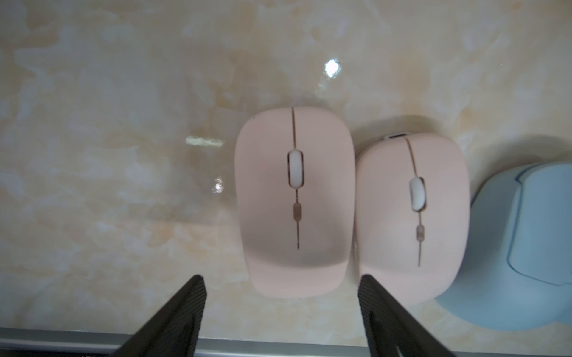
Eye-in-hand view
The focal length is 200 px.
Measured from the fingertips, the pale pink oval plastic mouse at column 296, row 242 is 2 cm away.
